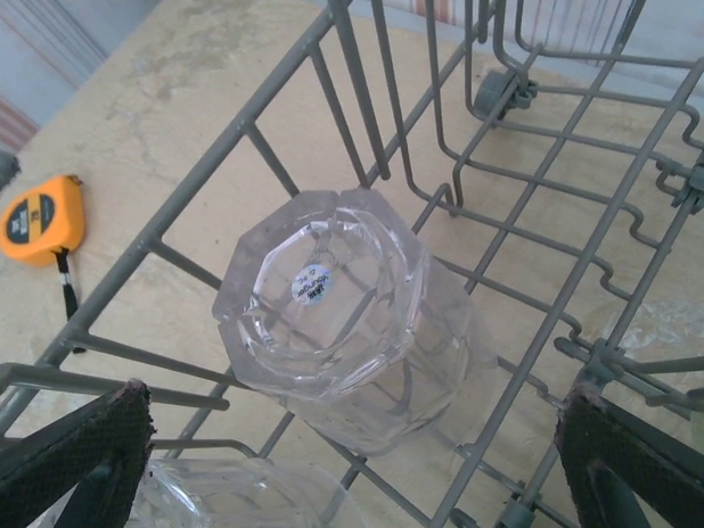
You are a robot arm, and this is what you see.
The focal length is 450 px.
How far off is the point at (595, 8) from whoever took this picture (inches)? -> 11.1 inches
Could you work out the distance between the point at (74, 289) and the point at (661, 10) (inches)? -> 16.2 inches
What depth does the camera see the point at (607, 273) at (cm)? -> 21.2 centimetres
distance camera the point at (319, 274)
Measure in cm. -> 12.4 centimetres
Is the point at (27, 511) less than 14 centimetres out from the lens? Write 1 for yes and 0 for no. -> 1
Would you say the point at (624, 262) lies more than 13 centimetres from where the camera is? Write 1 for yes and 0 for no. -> 1
